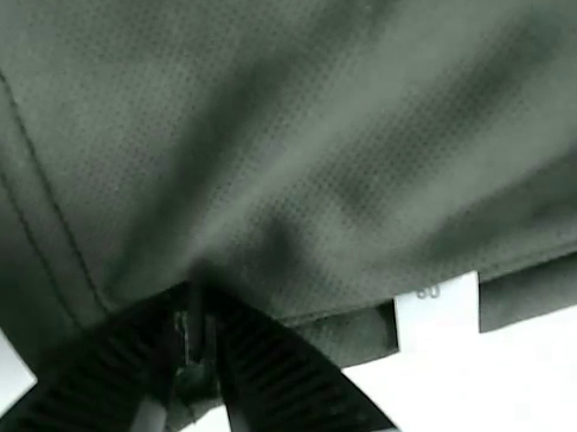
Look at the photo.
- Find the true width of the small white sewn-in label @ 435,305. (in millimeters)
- 19 mm.
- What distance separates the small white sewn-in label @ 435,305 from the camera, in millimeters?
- 126 mm.
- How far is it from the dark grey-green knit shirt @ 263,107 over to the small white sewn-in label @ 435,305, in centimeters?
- 6.3 cm.
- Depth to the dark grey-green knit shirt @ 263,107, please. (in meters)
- 0.107 m.
